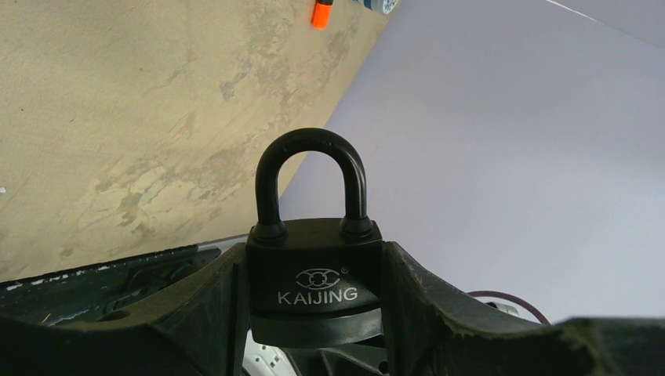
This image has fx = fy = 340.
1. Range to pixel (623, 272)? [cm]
63.4 centimetres.
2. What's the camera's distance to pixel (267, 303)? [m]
0.124 metres.
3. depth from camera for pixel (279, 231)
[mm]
128 millimetres.
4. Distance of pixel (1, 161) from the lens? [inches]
9.5 inches.
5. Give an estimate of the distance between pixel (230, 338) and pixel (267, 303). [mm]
23 millimetres.
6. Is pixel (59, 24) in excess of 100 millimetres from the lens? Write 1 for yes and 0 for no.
1
